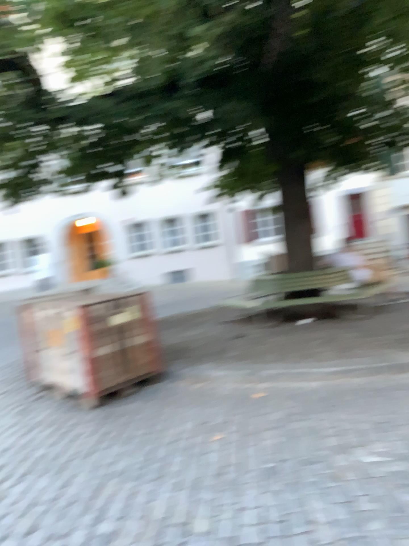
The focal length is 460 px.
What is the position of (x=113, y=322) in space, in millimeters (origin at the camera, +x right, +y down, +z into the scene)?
(-859, 521, 4344)

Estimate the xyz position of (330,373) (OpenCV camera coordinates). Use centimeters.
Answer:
(115, 96, 415)

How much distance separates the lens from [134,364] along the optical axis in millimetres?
4363

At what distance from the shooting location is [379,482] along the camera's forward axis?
2396 mm

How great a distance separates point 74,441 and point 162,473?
975mm

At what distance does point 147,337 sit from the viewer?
4.43 meters

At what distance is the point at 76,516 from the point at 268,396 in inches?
73.8

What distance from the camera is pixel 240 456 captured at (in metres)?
2.86

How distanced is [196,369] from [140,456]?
71.0 inches

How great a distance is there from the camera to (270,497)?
2365 mm

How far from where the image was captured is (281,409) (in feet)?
11.5

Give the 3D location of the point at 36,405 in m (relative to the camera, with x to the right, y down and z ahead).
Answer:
(-1.60, 1.32, 4.39)

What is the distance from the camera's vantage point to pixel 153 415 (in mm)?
3732

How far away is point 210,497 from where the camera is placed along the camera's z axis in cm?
243

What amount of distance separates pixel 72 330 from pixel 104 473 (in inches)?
65.4

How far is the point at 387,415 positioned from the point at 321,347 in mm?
1769

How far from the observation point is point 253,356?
4953 millimetres
